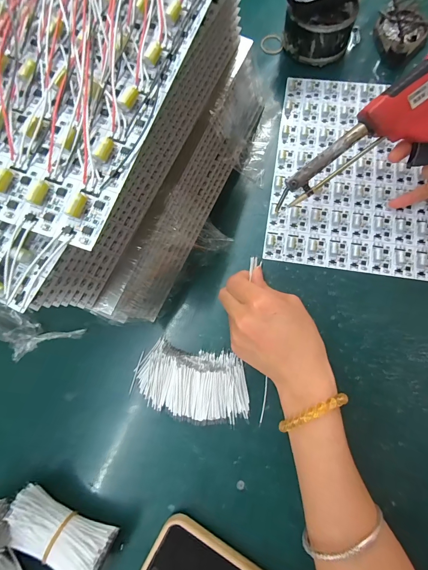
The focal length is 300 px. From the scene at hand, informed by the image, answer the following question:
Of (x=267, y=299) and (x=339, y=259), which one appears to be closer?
(x=267, y=299)

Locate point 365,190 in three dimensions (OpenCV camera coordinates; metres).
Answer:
(0.172, -0.110, 0.304)

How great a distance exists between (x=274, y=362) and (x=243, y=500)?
0.431ft

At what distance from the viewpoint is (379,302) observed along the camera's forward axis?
0.288m

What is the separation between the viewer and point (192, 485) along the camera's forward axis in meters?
0.292

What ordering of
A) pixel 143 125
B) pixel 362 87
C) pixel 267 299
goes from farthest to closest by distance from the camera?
pixel 362 87, pixel 267 299, pixel 143 125

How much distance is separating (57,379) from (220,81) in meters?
0.337

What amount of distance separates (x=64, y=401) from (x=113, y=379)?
51 millimetres

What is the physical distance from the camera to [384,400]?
279 mm

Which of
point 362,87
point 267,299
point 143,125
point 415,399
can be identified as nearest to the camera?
point 143,125

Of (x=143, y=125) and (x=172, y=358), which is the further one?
(x=172, y=358)

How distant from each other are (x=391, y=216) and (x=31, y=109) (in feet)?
1.069

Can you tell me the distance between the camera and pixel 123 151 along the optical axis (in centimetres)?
16.8

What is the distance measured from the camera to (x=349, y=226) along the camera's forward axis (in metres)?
0.302

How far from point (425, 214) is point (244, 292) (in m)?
0.221

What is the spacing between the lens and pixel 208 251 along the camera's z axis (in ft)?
0.943

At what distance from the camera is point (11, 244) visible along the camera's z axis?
0.178m

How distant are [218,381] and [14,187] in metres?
0.223

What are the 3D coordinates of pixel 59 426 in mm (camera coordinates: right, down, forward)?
(-142, 128, 315)

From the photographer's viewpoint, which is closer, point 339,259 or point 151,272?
point 151,272

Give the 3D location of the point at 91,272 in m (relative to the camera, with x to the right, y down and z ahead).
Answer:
(-0.088, -0.013, 0.229)

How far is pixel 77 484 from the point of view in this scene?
30.1 cm

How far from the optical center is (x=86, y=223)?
164mm
